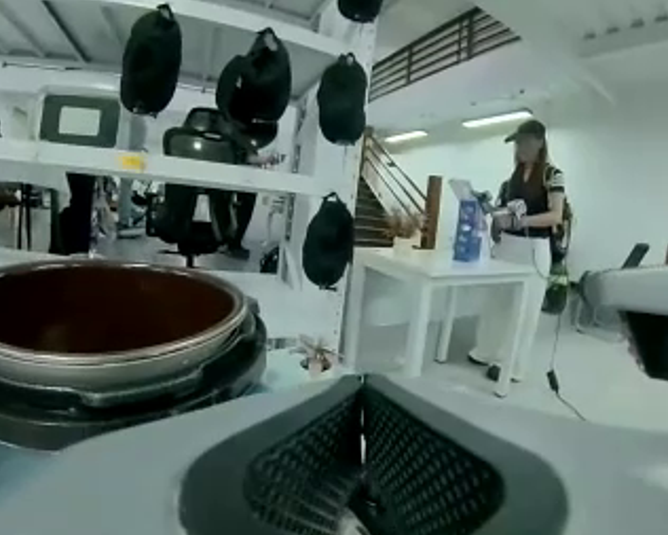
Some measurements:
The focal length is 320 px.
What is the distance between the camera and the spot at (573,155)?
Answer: about 3.29m
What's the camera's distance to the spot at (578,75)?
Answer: about 2.40m
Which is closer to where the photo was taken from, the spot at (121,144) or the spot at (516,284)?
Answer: the spot at (121,144)
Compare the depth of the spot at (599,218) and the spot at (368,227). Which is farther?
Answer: the spot at (368,227)
